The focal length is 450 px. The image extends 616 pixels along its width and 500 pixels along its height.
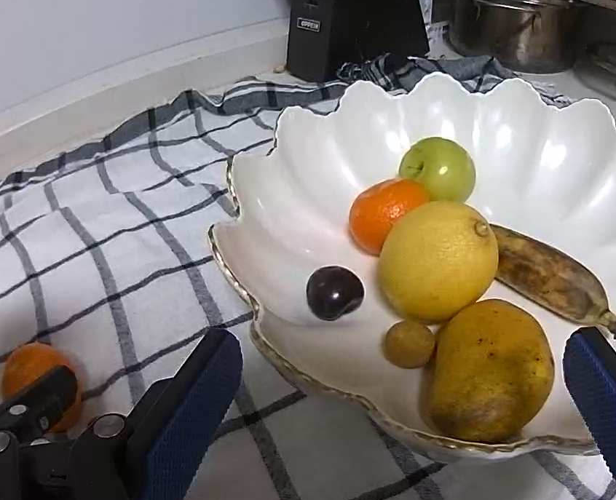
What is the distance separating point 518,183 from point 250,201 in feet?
0.622

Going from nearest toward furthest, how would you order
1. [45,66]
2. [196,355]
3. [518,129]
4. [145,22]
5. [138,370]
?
[196,355]
[138,370]
[518,129]
[45,66]
[145,22]

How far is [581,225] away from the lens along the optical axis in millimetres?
258

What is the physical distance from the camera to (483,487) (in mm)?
159

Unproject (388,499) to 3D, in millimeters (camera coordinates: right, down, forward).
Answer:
(28, 104, 163)

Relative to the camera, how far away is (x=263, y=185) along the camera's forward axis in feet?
0.806

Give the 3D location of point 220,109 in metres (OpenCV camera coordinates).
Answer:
(-0.092, -0.139, 0.438)

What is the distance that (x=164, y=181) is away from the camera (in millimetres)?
358

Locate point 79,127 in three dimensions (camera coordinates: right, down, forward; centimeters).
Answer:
(-25.8, -12.5, 43.8)

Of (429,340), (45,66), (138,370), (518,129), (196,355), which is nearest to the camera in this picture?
(196,355)

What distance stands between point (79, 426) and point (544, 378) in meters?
0.218

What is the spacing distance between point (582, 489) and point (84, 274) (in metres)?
0.312

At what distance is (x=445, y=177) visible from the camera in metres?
0.255

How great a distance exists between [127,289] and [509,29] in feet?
1.657

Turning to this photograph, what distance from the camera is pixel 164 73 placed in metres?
0.465

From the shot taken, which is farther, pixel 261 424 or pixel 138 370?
pixel 138 370

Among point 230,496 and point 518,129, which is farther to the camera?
point 518,129

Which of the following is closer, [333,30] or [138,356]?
[138,356]

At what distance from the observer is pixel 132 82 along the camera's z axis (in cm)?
44.9

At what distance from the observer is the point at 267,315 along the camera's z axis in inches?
6.83

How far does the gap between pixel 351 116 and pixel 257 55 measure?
0.276m

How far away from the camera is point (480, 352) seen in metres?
0.157
